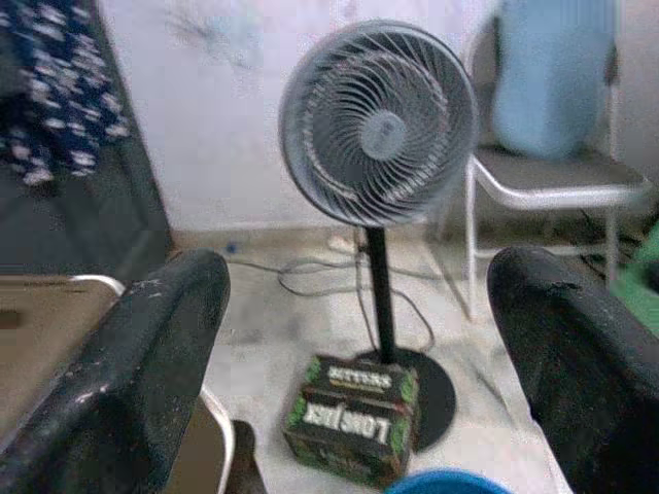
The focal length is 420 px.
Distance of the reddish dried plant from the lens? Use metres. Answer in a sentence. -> No reddish dried plant in view, so I can't say.
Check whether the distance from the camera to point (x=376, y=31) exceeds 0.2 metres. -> Yes
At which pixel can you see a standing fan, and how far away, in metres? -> (x=375, y=129), 0.539 metres
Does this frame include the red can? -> No
